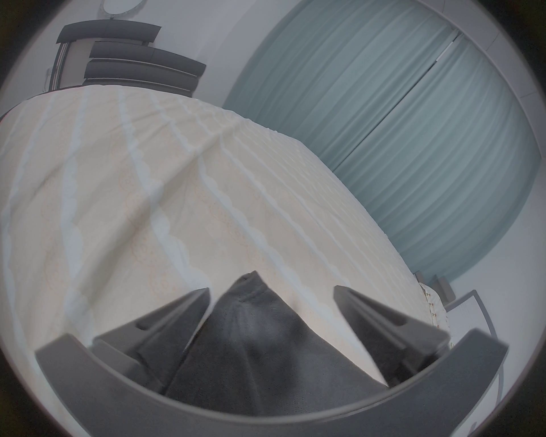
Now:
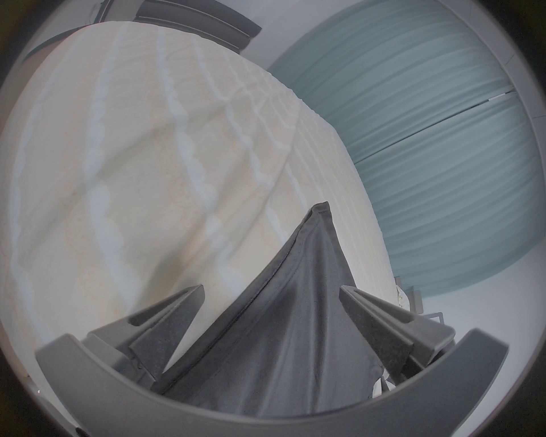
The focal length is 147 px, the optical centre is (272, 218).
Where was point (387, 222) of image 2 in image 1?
[390, 219]
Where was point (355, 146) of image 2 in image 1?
[331, 150]
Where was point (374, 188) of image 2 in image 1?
[364, 188]
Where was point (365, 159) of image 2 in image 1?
[346, 159]
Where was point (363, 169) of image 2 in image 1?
[346, 173]
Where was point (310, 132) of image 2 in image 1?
[254, 148]
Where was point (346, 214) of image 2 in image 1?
[333, 246]
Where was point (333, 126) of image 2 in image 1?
[301, 138]
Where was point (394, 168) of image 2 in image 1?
[378, 160]
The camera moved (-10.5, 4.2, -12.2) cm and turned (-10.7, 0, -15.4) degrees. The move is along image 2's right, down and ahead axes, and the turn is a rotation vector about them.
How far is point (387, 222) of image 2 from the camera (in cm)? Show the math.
Same point in image 1: (390, 219)
Lens distortion: too large to triangulate
Depth ≈ 116.8 cm
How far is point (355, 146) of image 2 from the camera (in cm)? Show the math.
Same point in image 1: (331, 150)
Lens distortion: too large to triangulate
Depth ≈ 111.4 cm
